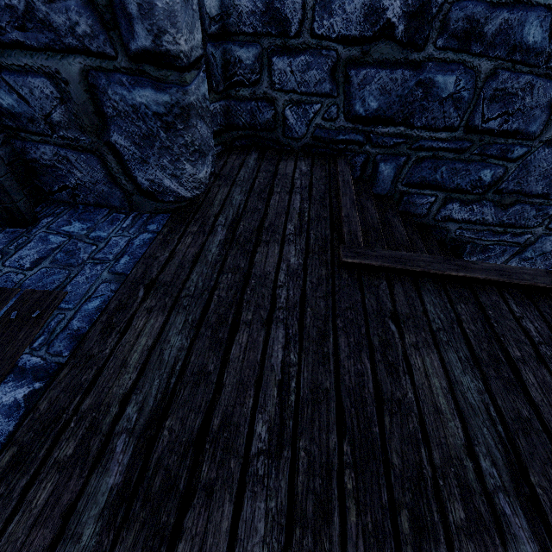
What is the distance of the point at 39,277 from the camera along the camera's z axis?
1.72 meters

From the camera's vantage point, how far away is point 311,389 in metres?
1.31

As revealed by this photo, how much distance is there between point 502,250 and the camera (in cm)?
397

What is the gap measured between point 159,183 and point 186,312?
1.08 m

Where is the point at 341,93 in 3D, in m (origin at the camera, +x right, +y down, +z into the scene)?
(0.68, -1.91, 2.89)

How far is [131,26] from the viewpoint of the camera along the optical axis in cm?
144

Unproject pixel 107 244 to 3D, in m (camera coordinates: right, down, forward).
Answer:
(-1.21, -0.23, 1.98)

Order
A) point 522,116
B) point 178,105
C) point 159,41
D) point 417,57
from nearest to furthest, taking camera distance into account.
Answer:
point 159,41 < point 178,105 < point 417,57 < point 522,116

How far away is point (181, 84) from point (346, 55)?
1.88m

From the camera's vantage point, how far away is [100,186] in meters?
2.14

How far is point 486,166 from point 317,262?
2.75 meters

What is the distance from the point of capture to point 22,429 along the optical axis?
3.67 feet

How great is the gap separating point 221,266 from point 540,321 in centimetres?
204

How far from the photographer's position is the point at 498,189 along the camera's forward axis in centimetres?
338

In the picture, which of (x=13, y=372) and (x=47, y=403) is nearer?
(x=47, y=403)

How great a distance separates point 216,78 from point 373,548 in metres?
3.49

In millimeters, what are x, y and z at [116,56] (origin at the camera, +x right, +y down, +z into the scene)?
(-893, -1226, 1541)

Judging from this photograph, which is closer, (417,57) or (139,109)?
(139,109)

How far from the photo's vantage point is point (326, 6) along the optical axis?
2453 mm

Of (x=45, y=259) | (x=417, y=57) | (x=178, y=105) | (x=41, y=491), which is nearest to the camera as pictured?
(x=41, y=491)

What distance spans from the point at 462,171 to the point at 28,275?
4259 mm

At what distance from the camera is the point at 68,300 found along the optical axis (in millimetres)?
1607
